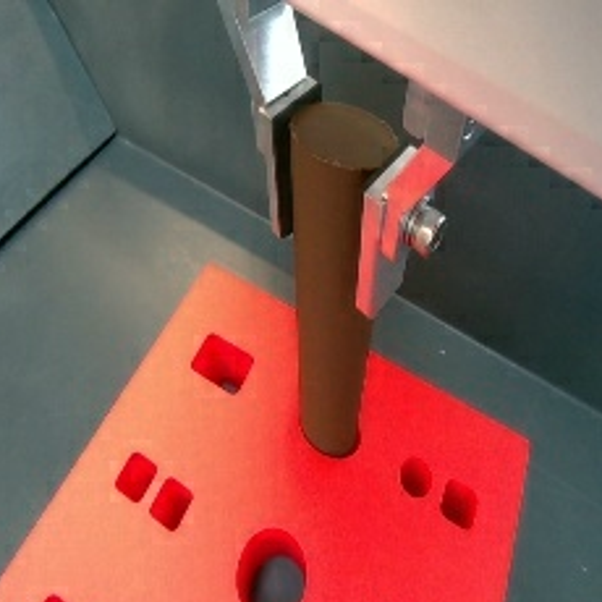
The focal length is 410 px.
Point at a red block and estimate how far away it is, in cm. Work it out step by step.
Pixel: (205, 472)
Edges: (74, 468), (524, 468)
Apparent size = 524 − 74 = 450 px
Real size ≈ 25.4 cm
Depth = focal length × real size ÷ apparent size = 410 × 25.4 ÷ 450 = 23.1 cm
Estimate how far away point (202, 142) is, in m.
0.38
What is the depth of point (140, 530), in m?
0.21
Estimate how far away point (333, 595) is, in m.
0.20
